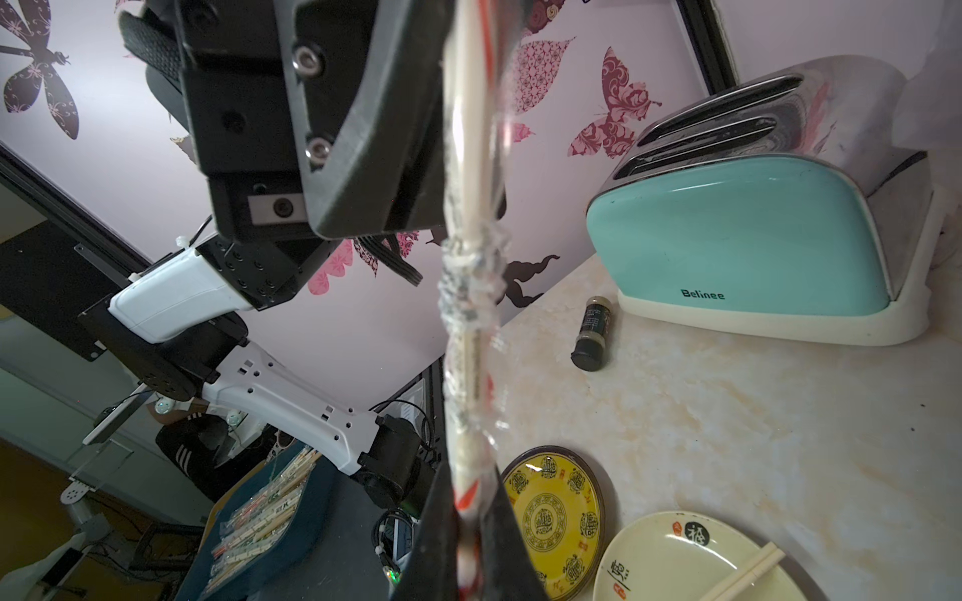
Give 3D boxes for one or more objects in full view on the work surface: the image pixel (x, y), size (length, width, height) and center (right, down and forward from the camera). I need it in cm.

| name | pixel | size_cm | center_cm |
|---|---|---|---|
| black spice bottle | [587, 354] | [10.9, 3.2, 3.9] | [17.2, 4.6, 50.4] |

